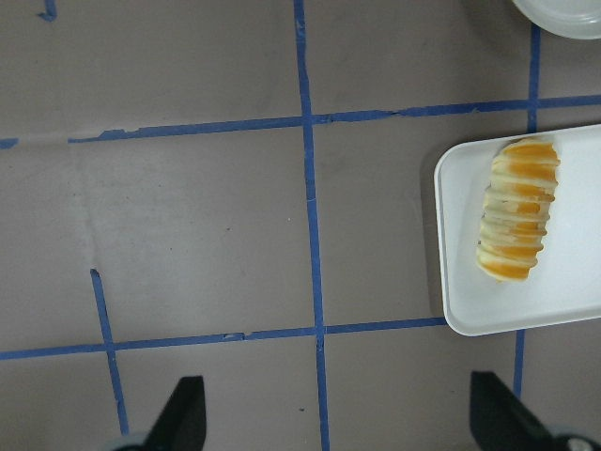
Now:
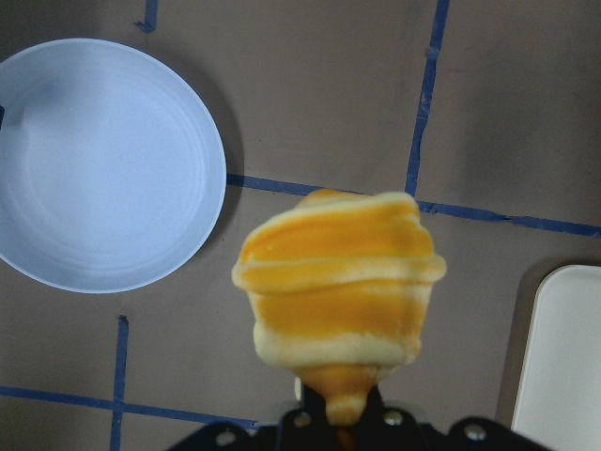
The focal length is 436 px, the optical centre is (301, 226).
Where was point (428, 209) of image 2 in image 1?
[325, 120]
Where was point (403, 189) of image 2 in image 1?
[300, 107]
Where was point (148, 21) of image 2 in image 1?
[49, 10]
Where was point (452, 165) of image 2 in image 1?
[336, 77]
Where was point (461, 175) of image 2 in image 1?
[346, 84]
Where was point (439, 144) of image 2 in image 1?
[321, 61]
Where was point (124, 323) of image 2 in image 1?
[96, 275]
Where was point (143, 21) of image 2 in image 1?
[45, 11]
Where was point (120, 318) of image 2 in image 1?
[92, 271]
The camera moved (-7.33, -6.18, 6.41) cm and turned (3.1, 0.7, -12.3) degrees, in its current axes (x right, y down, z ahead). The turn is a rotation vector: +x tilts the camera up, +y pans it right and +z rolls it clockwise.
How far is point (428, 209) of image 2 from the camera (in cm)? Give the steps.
In image 1: (325, 120)
Lens distortion: small
With the camera's turn undone = (325, 120) rotated by (-3.1, -0.7, 12.3) degrees = (339, 151)
Disparity in x = 339 − 428 = -89 px
Pixels from centre = 339 − 301 = 38 px
Depth = (focal length × move right − pixels from centre × move ahead) ÷ disparity = (436 × (-7.33) − 38 × 6.41) ÷ (-89) = (-3195.88 − 243.58) ÷ (-89) = -3439.46 ÷ (-89) = 38.6 cm
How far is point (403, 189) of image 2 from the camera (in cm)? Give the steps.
In image 1: (300, 107)
Lens distortion: small
With the camera's turn undone = (300, 107) rotated by (-3.1, -0.7, 12.3) degrees = (317, 134)
Disparity in x = 317 − 403 = -86 px
Pixels from centre = 317 − 301 = 16 px
Depth = (focal length × move right − pixels from centre × move ahead) ÷ disparity = (436 × (-7.33) − 16 × 6.41) ÷ (-86) = (-3195.88 − 102.56) ÷ (-86) = -3298.44 ÷ (-86) = 38.4 cm
